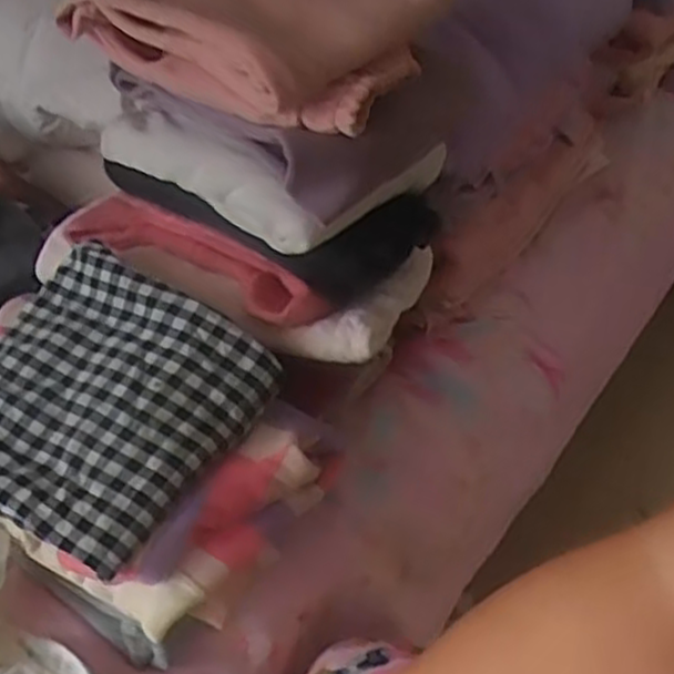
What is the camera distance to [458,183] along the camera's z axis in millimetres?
737

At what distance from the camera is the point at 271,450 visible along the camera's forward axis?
55.9 centimetres

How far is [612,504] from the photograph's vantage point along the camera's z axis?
7.030 feet

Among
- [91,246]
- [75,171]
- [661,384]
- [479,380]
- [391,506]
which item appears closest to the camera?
[91,246]

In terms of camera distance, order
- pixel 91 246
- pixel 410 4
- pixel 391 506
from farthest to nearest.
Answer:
pixel 391 506, pixel 91 246, pixel 410 4

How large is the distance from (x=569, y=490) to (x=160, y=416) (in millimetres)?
1725

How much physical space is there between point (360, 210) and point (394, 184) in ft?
0.11

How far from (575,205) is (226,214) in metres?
0.45

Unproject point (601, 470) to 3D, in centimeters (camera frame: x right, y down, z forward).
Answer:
(64.5, 32.5, 212.7)

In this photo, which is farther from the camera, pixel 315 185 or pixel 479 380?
pixel 479 380

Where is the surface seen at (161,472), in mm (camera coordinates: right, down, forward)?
(-108, 83, 530)

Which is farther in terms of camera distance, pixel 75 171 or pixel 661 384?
pixel 661 384

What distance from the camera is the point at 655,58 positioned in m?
1.03

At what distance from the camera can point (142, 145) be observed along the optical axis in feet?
2.02

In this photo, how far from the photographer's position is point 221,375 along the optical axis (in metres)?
0.57

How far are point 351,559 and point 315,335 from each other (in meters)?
0.19

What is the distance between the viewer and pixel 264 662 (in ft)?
2.00

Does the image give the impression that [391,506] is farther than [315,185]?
Yes

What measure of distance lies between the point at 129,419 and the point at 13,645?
0.18 meters

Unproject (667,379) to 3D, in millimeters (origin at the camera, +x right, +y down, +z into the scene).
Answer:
(780, 100, 2051)

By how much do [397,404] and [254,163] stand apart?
10.35 inches

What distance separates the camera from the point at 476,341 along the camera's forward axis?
808 millimetres

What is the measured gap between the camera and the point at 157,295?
588mm
